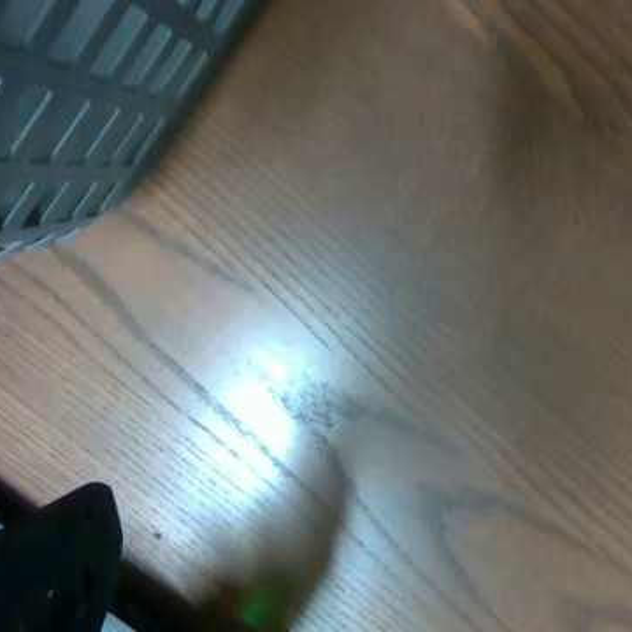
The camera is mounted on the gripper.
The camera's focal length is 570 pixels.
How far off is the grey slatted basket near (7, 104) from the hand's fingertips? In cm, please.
Roughly 16.3 cm.
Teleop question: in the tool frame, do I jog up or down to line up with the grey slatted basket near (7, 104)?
Up.
